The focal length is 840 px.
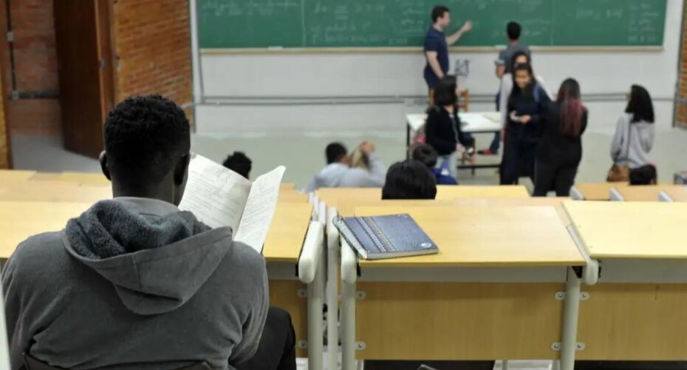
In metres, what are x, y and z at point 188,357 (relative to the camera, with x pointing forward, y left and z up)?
(1.66, 0.31, -0.34)

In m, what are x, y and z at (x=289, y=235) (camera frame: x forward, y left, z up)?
(2.59, 0.17, -0.16)

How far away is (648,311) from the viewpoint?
2678 millimetres

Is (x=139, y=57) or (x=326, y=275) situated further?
(x=139, y=57)

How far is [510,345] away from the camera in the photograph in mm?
2717

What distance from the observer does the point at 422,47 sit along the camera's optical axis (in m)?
8.78

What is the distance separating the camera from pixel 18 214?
273 cm

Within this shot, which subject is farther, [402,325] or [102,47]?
[102,47]

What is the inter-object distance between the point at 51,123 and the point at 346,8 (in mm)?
3170

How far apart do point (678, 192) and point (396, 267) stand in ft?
7.35

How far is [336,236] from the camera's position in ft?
8.72

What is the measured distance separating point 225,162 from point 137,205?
3325 millimetres

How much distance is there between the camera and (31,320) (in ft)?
5.44

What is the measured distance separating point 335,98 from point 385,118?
582 mm

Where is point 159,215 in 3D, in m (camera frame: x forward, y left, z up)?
(1.70, 0.37, -0.06)

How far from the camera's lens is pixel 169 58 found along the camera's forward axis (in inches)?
330

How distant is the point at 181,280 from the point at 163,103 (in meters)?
0.40

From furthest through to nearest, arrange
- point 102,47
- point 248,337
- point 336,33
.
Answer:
1. point 336,33
2. point 102,47
3. point 248,337

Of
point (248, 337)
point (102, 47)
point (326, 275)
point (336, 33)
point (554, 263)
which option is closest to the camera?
point (248, 337)

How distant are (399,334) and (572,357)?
56 centimetres

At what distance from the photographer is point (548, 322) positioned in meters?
2.68

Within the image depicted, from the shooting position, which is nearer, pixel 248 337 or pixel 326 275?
pixel 248 337

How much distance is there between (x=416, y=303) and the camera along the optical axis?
8.80ft
